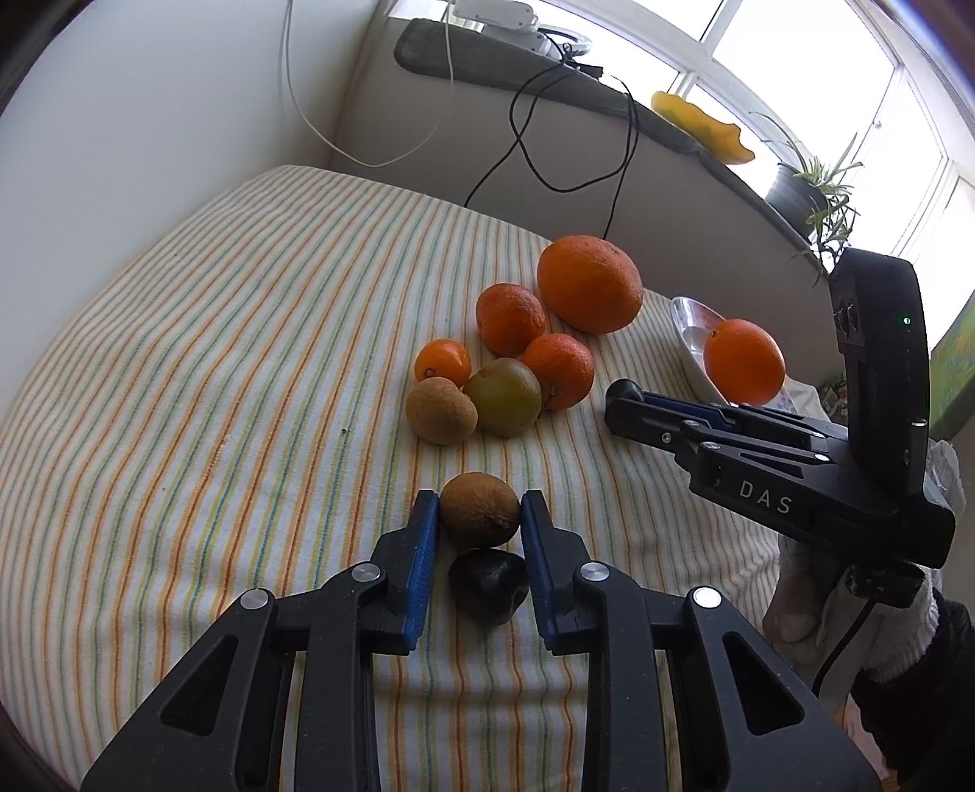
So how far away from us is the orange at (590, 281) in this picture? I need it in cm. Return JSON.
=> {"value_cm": 20.1}
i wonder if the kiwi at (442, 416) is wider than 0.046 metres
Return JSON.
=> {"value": false}
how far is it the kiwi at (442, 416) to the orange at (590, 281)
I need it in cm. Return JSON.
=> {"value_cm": 12.7}
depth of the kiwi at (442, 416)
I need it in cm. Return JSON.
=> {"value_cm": 13.3}
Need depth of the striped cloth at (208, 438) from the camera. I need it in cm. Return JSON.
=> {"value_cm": 10.7}
